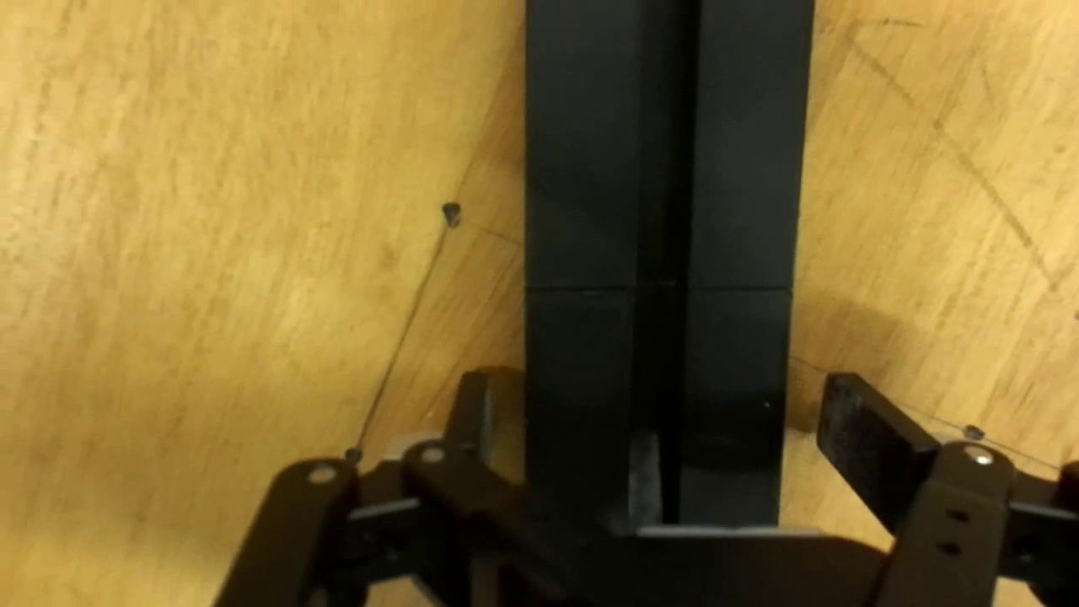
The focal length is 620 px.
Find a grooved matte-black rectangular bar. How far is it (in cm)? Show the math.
Pixel: (754, 32)
Endpoints: (696, 141), (802, 146)
Size in the image = sqrt((802 - 696)**2 + (146 - 141)**2) = 106 px
Physical size ~ 2.4 cm
Depth = focal length * physical size / size in the image = 620 * 2.4 / 106 = 14.0 cm
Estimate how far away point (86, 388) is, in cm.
15.4
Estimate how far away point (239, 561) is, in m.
0.087
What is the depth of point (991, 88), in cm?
15.7
